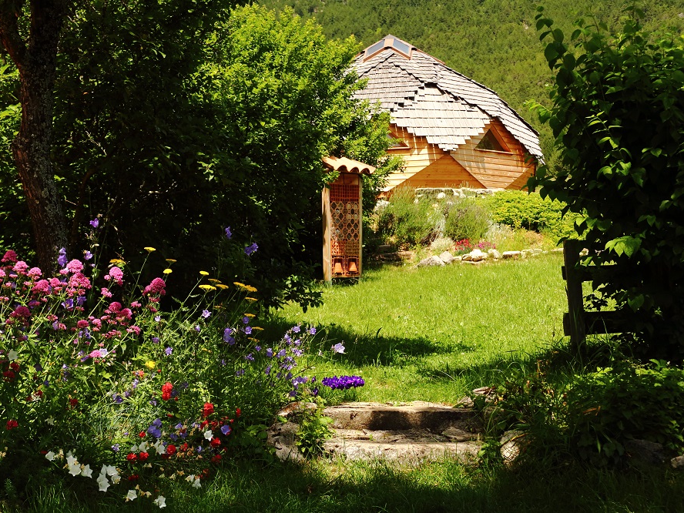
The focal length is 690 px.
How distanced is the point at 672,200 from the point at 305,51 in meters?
12.8

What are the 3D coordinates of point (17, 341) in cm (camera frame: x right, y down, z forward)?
(-171, 45, 361)

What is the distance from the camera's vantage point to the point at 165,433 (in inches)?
153

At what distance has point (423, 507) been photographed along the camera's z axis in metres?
3.60

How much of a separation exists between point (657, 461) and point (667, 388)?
42 centimetres

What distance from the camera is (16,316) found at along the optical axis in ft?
12.0

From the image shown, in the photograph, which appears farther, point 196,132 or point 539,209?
point 539,209

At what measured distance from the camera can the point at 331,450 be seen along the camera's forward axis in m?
4.38

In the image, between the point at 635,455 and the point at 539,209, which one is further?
the point at 539,209

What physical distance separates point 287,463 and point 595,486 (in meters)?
1.74

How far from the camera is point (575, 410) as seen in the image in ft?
13.3

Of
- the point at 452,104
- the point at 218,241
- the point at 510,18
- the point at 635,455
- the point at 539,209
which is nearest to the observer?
the point at 635,455

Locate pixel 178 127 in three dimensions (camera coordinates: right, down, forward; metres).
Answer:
(-1.54, -1.22, 6.50)

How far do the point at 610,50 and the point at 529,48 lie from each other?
49511 mm

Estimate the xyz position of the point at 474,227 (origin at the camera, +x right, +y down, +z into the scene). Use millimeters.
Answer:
(3447, -750, 18046)

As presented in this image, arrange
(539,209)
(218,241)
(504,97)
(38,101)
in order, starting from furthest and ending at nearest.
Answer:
(504,97)
(539,209)
(218,241)
(38,101)

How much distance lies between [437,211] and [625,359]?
13.8m

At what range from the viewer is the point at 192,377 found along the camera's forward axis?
4422mm

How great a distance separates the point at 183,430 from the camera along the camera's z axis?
155 inches

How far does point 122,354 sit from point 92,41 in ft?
10.6

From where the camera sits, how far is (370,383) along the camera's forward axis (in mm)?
5964

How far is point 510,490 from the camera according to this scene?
148 inches

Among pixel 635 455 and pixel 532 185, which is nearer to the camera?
pixel 635 455
